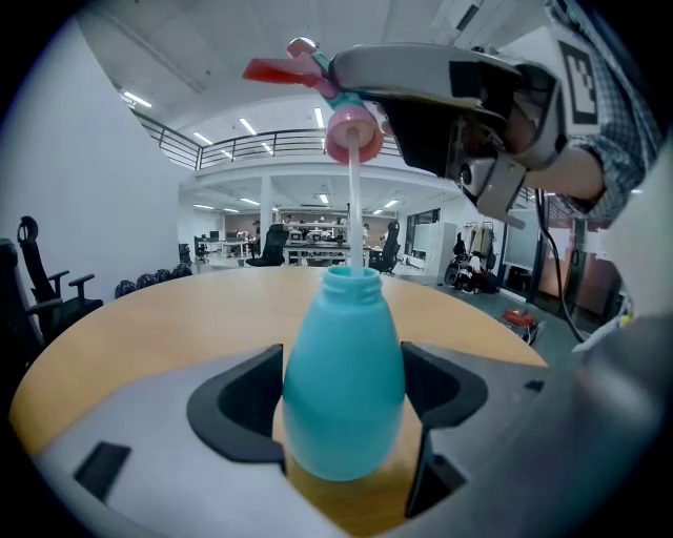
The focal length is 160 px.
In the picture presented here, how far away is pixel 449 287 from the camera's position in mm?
3012

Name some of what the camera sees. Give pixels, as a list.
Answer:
- teal bottle [344, 369]
